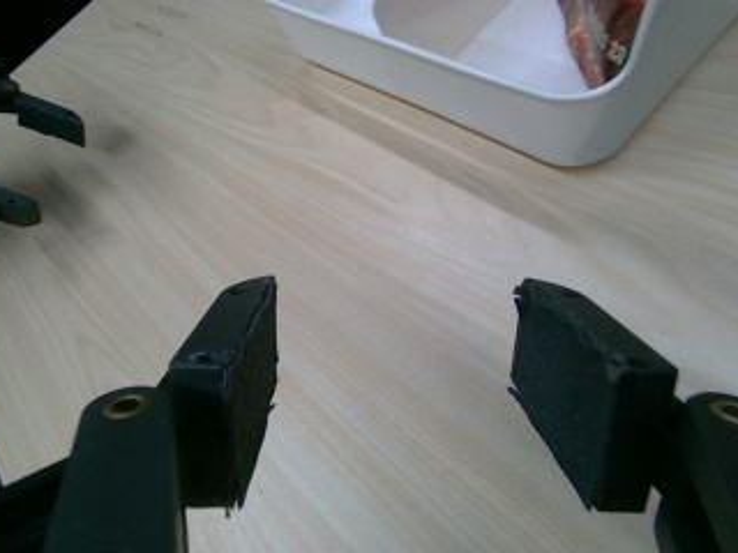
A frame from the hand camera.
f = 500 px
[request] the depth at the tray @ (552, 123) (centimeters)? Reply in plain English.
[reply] The distance between the lens and the tray @ (552, 123) is 19.2 centimeters.
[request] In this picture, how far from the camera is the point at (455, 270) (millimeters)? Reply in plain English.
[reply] The depth of the point at (455, 270) is 217 millimeters.
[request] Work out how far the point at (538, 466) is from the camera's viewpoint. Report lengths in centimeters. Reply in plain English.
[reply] The distance from the camera to the point at (538, 466) is 17.2 centimeters.
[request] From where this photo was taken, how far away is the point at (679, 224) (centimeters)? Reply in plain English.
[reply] The point at (679, 224) appears at a camera distance of 19.6 centimeters.
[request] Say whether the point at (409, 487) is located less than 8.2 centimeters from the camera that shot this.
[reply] No
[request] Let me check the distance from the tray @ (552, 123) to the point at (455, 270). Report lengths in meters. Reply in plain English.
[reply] The estimated distance from the point at (455, 270) to the tray @ (552, 123) is 0.069 meters.
